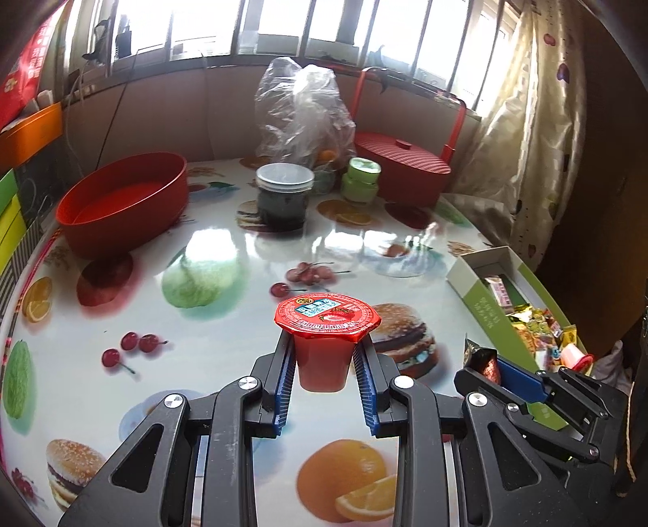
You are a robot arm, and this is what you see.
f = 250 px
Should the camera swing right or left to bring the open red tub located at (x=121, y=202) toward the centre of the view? Left
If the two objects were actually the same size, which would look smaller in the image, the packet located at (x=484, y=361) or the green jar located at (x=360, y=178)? The green jar
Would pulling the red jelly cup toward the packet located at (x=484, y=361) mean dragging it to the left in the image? No
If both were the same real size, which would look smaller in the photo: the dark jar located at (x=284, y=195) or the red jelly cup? The dark jar
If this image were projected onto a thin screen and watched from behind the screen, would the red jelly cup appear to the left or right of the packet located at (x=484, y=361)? Right
